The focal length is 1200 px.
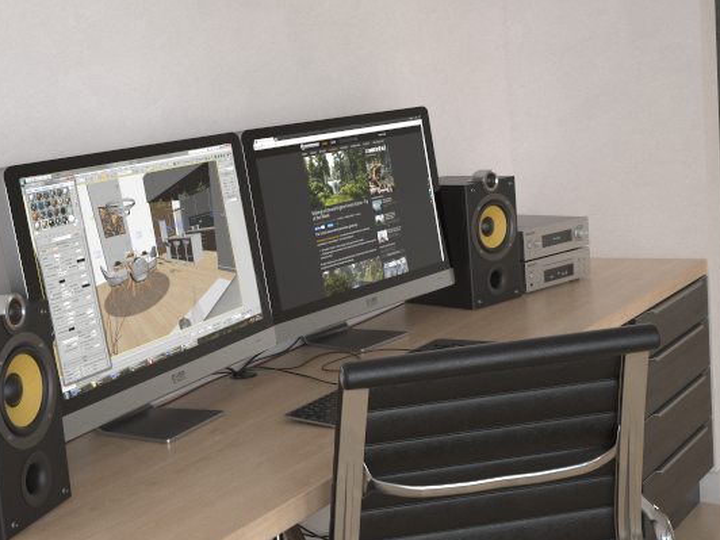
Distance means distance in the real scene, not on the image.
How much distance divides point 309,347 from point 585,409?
3.77 ft

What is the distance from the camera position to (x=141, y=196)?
2193 millimetres

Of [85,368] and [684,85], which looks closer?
[85,368]

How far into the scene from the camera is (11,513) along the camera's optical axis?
1.73 metres

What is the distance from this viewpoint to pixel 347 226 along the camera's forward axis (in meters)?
2.79

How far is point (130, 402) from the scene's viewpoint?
2.11m

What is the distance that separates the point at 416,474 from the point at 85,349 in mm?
618

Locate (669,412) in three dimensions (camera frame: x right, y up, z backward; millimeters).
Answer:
(837, -387, -3358)

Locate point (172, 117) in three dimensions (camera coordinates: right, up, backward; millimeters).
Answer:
(-390, 318, -2474)

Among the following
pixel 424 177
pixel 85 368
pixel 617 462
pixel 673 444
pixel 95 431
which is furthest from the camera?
pixel 673 444

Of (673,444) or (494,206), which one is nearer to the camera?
(494,206)

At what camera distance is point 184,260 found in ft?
7.52

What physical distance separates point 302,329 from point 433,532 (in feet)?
2.88

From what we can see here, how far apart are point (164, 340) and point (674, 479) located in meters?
1.77

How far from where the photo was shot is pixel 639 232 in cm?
372

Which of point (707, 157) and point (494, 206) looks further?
point (707, 157)

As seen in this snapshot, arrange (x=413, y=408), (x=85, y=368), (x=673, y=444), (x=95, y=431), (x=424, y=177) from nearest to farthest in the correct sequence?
(x=413, y=408) < (x=85, y=368) < (x=95, y=431) < (x=424, y=177) < (x=673, y=444)

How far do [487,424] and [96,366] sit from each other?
69cm

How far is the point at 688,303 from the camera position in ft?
11.4

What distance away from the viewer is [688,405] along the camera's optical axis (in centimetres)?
350

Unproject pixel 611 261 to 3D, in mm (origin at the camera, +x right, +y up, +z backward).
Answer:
(755, 25, -3713)

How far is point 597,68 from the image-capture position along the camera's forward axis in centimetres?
370

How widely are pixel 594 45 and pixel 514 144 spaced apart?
0.40m
